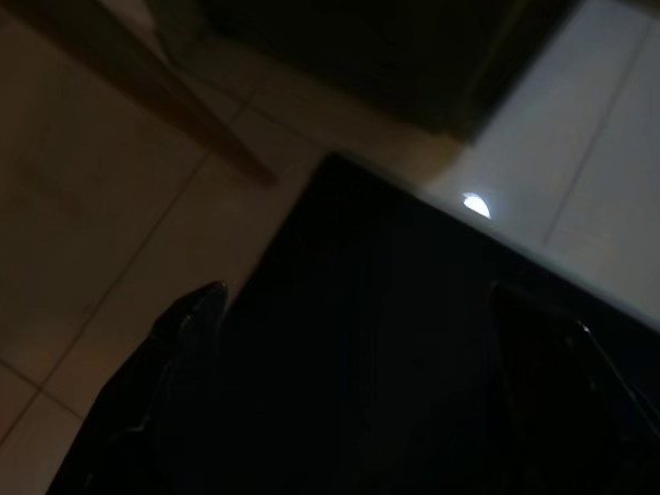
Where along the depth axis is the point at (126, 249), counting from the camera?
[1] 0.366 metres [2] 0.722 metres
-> 2
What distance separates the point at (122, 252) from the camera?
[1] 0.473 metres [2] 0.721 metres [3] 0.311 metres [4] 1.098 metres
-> 2
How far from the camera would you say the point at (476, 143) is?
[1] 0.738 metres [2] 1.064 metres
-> 1
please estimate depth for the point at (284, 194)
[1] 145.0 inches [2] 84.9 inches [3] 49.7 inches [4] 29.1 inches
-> 4
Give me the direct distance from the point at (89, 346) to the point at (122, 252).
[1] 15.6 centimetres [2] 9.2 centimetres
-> 1
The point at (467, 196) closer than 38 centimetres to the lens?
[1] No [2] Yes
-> 1
